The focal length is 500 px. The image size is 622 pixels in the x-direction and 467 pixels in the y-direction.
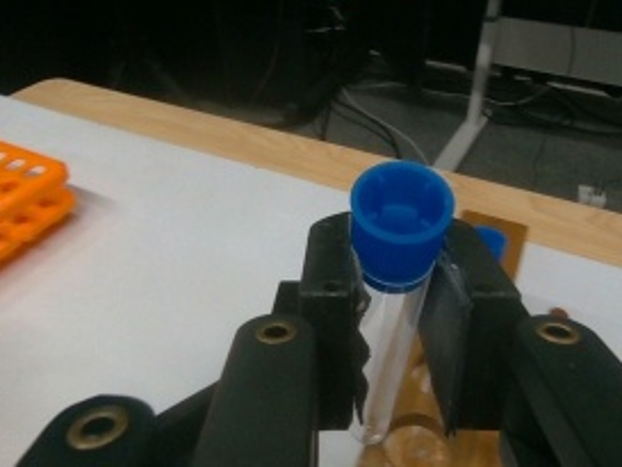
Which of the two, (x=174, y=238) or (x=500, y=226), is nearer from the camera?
(x=500, y=226)

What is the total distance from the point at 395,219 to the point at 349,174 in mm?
412

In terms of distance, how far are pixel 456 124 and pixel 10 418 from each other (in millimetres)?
1726

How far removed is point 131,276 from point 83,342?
0.190 feet

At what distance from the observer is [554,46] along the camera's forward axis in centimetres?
145.7

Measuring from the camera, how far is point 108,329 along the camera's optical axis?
1.055ft

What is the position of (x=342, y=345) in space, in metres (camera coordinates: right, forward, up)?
(0.005, 0.070, -0.016)

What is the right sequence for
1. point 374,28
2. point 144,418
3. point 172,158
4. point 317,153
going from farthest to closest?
point 374,28
point 317,153
point 172,158
point 144,418

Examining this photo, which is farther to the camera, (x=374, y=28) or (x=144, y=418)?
(x=374, y=28)

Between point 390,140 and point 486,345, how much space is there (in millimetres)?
1696

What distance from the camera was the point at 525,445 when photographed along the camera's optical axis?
0.07 metres

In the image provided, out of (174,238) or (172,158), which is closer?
(174,238)

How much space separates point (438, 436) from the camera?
0.17 meters

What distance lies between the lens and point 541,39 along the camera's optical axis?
146.3 centimetres

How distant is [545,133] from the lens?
5.560 feet

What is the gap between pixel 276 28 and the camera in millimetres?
1521

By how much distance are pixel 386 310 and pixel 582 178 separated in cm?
164.1

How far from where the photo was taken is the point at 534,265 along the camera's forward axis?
346mm

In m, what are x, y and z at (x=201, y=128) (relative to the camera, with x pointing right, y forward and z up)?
(-0.122, 0.561, 0.118)

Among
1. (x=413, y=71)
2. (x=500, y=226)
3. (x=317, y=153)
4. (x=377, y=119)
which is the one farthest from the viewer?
(x=377, y=119)

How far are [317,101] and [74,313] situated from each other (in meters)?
1.60

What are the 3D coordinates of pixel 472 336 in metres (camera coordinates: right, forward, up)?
(0.024, 0.071, -0.015)

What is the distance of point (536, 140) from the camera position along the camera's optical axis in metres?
1.66
